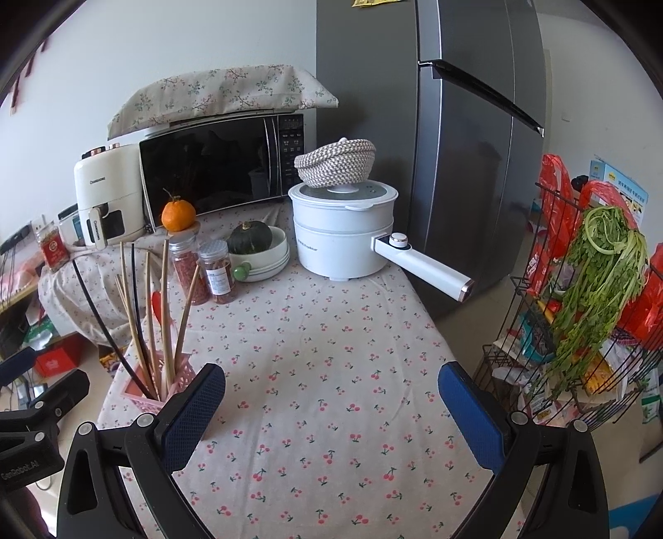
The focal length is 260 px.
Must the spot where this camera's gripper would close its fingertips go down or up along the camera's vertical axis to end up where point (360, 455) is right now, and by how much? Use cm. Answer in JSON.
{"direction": "down", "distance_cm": 15.8}

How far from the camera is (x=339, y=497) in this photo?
21.4 cm

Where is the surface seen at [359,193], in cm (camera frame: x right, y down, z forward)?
(5.5, -20.7, 50.7)

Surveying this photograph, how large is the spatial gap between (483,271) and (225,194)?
3.099 ft

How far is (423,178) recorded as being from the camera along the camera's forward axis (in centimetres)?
54.2

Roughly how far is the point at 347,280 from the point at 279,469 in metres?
0.40

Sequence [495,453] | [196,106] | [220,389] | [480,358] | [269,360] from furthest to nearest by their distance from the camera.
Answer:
[480,358], [196,106], [269,360], [220,389], [495,453]

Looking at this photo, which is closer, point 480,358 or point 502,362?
point 502,362

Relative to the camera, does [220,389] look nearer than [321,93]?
Yes

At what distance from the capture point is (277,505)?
8.01 inches

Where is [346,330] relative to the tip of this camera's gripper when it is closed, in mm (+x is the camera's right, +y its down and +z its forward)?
(21, 30, 310)

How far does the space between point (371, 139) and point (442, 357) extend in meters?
0.61

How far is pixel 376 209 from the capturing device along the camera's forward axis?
1.510 feet

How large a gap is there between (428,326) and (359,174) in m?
0.32

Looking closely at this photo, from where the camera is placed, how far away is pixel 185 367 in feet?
0.81

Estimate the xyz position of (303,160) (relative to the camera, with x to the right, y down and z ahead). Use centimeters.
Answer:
(-6.1, -26.6, 46.8)

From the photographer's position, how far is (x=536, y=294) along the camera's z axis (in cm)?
33.0

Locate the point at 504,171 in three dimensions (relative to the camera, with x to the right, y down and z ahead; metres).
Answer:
(0.578, -0.405, 0.648)

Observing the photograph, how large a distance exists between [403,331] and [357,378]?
0.429ft

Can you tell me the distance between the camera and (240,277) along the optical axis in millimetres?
473

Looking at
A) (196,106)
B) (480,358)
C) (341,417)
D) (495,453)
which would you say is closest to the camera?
(495,453)

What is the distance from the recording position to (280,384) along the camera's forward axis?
1.140ft

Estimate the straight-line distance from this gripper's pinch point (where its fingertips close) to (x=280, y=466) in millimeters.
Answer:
215

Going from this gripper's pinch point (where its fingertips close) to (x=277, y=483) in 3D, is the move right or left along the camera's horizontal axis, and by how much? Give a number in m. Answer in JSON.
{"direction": "left", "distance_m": 0.064}

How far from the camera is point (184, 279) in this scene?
1.459ft

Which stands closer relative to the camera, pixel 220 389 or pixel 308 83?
pixel 220 389

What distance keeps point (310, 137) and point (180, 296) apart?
76.4 centimetres
